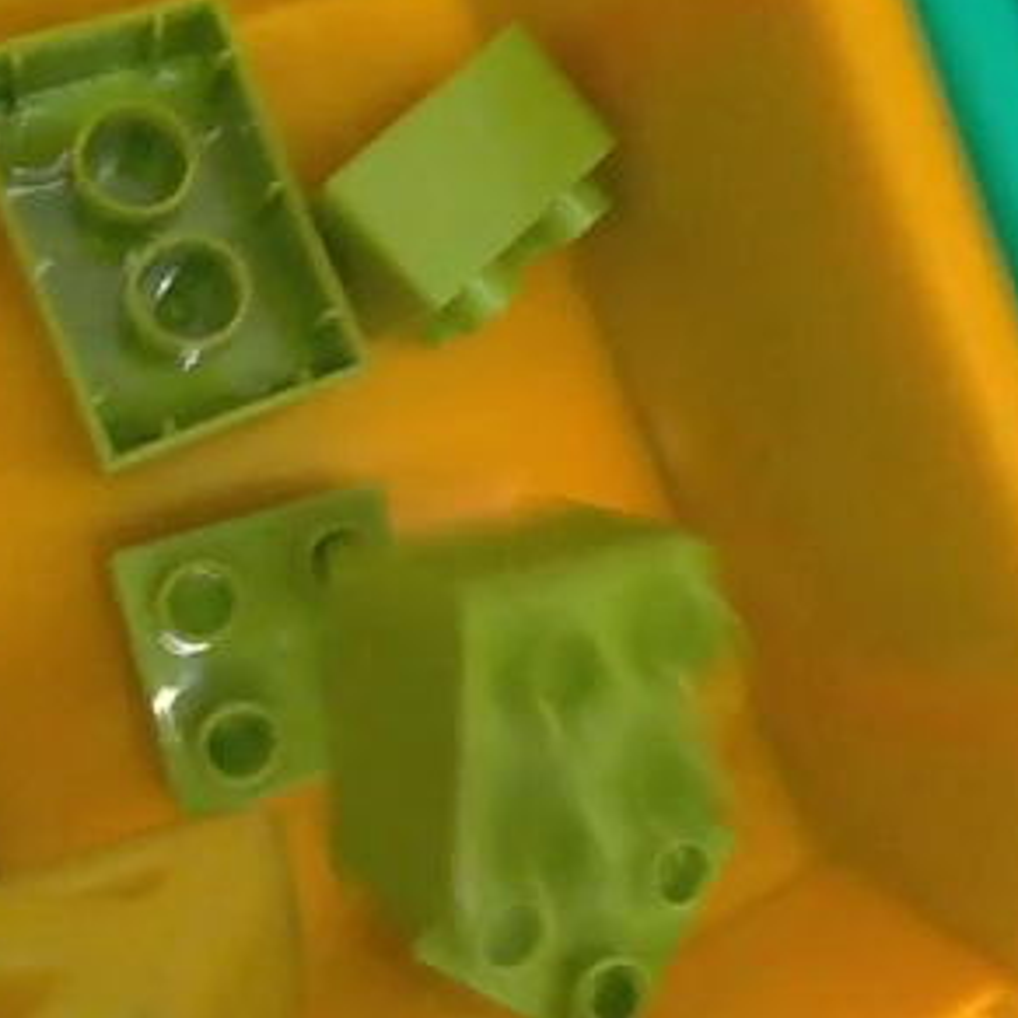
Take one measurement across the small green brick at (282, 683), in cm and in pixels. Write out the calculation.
True size ~ 3.1 cm
Opposite edges: (242, 518), (306, 776)
Apparent size = sqrt((306 - 242)**2 + (776 - 518)**2) = 266 px
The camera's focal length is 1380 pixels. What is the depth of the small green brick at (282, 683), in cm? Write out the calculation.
Distance from the camera = focal length * true size / apparent size = 1380 * 3.1 / 266 = 16.1 cm
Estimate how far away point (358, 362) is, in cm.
15.8
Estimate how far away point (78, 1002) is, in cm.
6.7
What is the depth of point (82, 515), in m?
0.17
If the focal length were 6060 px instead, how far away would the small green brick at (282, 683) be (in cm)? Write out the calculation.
Distance from the camera = focal length * true size / apparent size = 6060 * 3.1 / 266 = 70.6 cm
